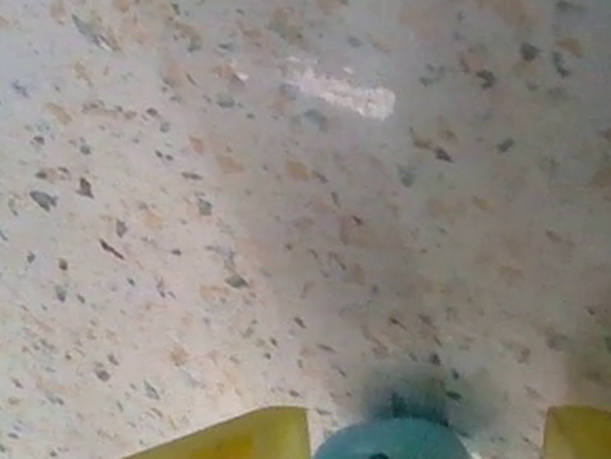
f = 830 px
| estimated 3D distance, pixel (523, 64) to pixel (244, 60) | 31 millimeters. |
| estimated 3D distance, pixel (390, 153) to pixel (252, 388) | 51 millimeters. |
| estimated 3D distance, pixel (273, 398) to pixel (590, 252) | 57 millimeters. |
